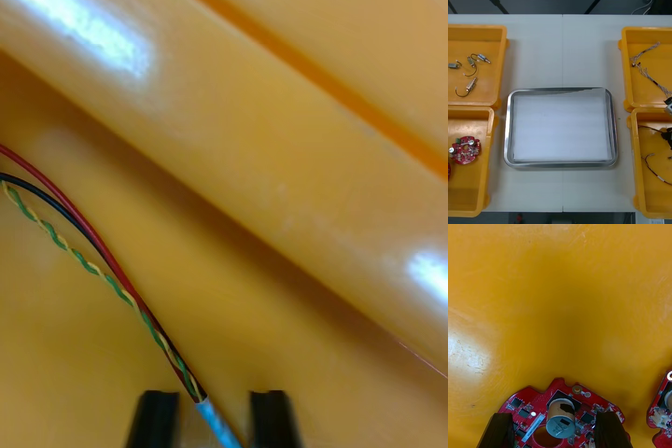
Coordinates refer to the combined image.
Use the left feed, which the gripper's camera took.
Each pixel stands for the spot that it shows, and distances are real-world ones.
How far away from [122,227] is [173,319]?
0.03 m

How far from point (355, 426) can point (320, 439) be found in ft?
0.03

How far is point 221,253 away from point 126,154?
0.122 feet

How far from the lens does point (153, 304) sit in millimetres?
102

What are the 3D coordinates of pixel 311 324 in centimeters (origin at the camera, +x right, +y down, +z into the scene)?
(2.4, 2.7, 10.1)

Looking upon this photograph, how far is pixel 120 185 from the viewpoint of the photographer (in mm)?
100

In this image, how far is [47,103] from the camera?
0.10 meters

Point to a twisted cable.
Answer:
(222,434)

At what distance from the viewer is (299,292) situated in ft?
0.33

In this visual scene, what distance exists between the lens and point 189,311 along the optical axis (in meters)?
0.10

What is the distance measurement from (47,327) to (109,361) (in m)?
0.02

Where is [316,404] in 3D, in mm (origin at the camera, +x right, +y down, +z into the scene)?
(26, 50, 103)

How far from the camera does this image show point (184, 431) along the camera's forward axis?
0.10m

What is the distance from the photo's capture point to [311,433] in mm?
103

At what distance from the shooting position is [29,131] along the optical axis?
100 millimetres
